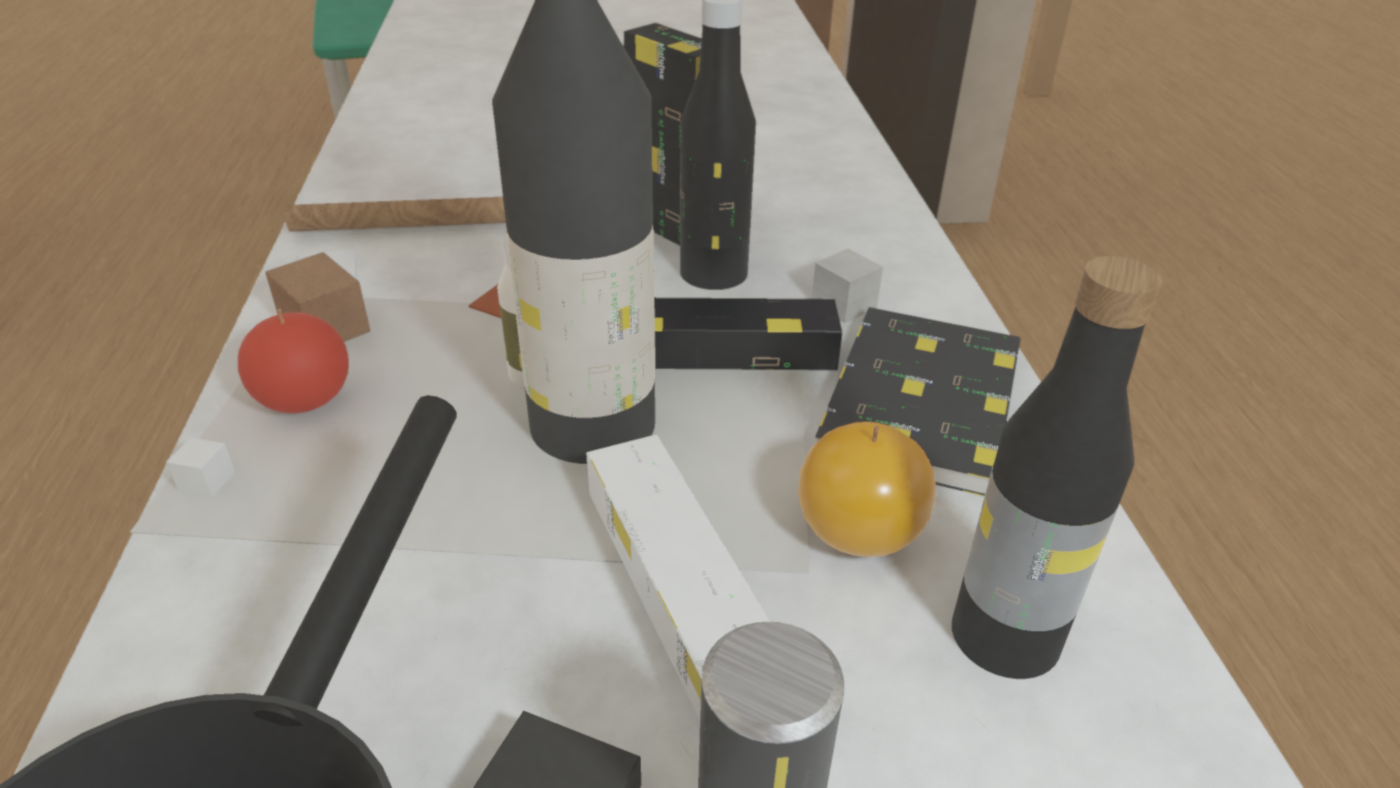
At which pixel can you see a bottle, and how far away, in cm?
(717,158), 75.4 cm

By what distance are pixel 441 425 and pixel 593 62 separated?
0.666 ft

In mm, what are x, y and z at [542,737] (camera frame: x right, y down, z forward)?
(-74, 161, 455)

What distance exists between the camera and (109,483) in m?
1.680

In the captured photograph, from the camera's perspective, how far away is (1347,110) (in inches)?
125.87

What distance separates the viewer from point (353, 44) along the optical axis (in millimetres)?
2143

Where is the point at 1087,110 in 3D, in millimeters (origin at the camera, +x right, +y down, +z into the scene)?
(1262, -923, 3156)

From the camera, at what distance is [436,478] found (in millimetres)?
632

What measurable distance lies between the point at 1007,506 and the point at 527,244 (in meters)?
0.297

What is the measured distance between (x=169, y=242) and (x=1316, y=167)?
313.9cm

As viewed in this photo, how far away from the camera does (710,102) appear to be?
73.6cm

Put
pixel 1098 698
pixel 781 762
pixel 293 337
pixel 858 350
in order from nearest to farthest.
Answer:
pixel 781 762, pixel 1098 698, pixel 293 337, pixel 858 350

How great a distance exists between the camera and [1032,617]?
19.15 inches

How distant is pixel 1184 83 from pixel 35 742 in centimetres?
374.5

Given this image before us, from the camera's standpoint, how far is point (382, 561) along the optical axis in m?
0.443

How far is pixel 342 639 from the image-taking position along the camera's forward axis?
1.363ft

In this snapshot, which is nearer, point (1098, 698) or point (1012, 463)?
point (1012, 463)

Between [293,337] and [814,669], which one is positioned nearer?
[814,669]
